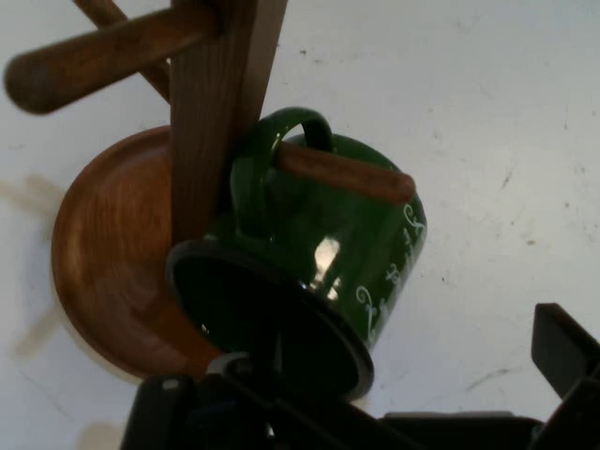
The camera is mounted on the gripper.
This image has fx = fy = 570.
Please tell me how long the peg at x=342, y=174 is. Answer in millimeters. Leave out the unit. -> 45
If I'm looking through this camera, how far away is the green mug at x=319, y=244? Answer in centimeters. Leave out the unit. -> 19.3
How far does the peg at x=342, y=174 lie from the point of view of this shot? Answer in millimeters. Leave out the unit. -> 170
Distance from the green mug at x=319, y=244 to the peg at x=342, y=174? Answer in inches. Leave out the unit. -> 1.3
